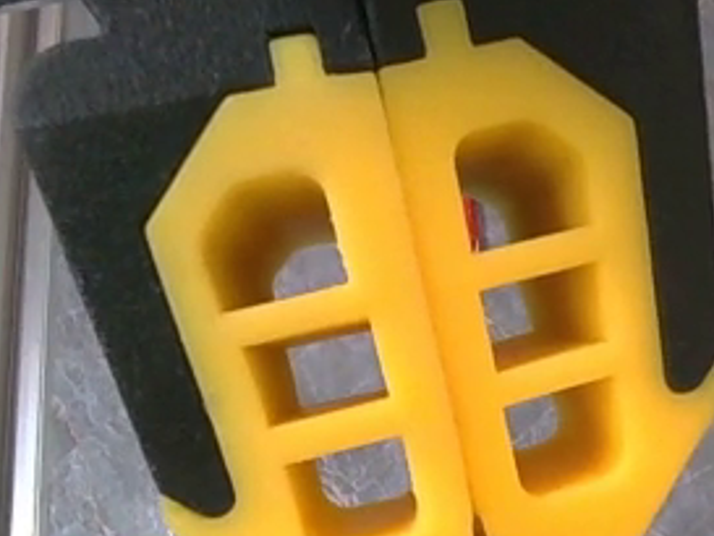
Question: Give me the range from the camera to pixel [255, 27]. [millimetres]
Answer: Pixel [255, 27] sits about 83 mm away.

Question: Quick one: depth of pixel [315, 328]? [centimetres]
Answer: 8.8 cm from the camera.

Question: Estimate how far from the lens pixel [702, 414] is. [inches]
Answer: 3.7 in.

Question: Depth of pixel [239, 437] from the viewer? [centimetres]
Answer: The depth is 9.0 cm.

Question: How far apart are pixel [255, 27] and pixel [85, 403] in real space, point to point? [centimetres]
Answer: Just about 25.3 cm.

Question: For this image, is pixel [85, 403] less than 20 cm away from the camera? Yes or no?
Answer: no

